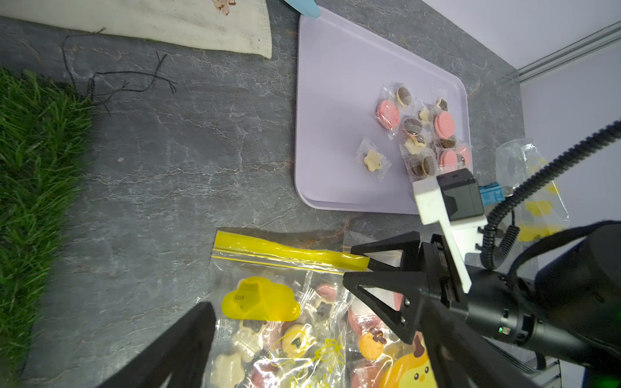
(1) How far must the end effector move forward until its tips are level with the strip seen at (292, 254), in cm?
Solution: roughly 12.6 cm
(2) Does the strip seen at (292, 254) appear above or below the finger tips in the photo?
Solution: above
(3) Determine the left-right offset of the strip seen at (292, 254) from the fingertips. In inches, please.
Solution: 0.9 in to the left
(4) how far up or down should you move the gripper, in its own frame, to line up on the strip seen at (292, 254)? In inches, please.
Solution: 3.2 in down
